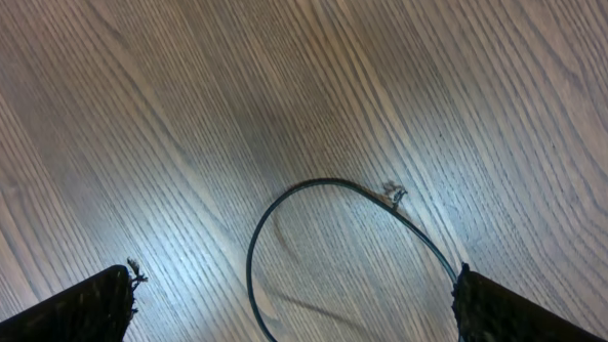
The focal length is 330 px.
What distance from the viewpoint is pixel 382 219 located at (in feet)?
0.867

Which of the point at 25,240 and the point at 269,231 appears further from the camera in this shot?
the point at 25,240

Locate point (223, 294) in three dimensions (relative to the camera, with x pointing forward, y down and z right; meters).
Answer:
(0.286, 0.107, -0.070)

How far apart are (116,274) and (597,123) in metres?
0.311

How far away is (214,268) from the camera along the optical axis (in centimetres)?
28.4

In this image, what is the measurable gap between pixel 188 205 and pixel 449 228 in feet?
0.696

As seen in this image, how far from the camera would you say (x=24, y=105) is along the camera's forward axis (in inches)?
11.07

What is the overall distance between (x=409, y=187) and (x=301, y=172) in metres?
0.085

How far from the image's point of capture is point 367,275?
0.272 meters

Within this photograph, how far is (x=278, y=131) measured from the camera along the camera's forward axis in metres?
0.264

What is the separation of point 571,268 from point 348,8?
26.1 cm

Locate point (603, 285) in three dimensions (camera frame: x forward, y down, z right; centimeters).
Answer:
(25.6, 8.7, 22.8)

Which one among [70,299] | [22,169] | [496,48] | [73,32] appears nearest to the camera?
[70,299]

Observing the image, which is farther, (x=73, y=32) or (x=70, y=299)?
(x=73, y=32)

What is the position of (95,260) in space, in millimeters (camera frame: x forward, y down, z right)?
(293, 81, -187)

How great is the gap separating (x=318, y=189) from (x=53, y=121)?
0.772 ft

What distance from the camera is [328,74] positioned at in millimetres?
254

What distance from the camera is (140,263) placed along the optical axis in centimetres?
28.9

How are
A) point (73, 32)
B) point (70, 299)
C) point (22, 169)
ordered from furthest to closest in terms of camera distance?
point (22, 169) > point (73, 32) > point (70, 299)

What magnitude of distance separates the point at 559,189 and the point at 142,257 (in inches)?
13.43

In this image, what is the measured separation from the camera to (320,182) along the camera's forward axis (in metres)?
0.263

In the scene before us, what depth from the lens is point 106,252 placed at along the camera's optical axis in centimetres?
29.1

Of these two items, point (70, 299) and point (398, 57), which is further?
point (398, 57)
